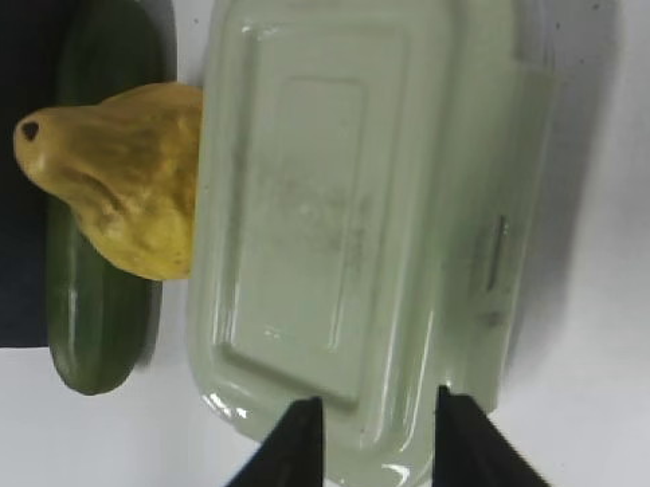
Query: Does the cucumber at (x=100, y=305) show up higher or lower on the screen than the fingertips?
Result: higher
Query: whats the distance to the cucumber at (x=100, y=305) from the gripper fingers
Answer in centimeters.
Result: 21.0
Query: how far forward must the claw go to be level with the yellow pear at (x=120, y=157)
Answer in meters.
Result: 0.128
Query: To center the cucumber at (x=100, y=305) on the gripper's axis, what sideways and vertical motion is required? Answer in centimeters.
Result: left by 11.9; down by 5.0
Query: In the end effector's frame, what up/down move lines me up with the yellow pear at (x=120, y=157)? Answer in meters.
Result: up by 0.023
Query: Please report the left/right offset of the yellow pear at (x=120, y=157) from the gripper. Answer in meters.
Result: left by 0.085
